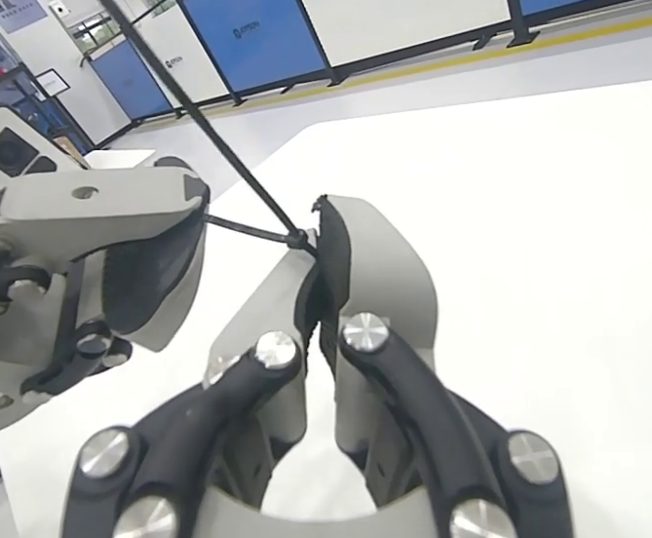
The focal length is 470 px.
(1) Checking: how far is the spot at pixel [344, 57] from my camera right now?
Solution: 2.94 m.
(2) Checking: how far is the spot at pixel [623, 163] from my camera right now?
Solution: 0.32 m.
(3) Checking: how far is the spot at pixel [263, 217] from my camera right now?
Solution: 0.53 m.
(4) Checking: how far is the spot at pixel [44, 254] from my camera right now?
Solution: 0.11 m.
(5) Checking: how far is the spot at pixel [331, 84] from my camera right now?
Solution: 3.03 m.
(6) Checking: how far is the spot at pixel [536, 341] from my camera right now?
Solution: 0.25 m.
